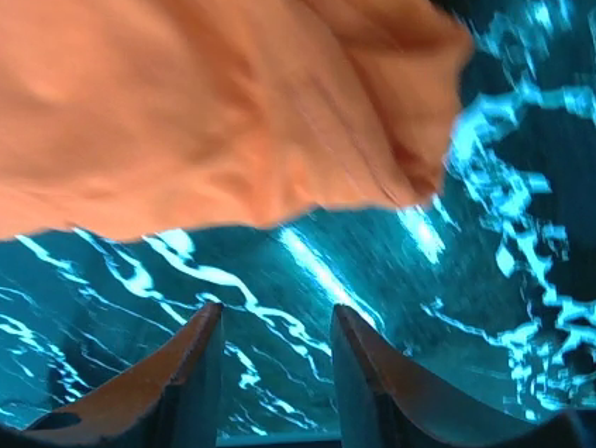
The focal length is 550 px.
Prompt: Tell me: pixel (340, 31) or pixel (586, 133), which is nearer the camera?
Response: pixel (340, 31)

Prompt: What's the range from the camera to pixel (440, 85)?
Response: 6.0 in

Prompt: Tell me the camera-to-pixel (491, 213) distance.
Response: 7.9 in

